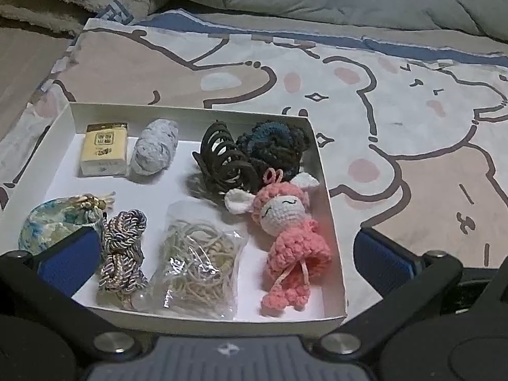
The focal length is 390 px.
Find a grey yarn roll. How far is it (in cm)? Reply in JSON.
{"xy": [154, 146], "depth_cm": 42.6}
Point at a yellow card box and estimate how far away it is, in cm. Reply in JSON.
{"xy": [105, 149], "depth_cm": 43.6}
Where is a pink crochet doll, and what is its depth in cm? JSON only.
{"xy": [290, 238], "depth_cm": 33.7}
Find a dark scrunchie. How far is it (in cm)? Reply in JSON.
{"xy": [272, 143], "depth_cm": 43.5}
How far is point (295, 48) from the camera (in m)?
0.672
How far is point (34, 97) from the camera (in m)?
0.515
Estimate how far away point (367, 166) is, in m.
0.475
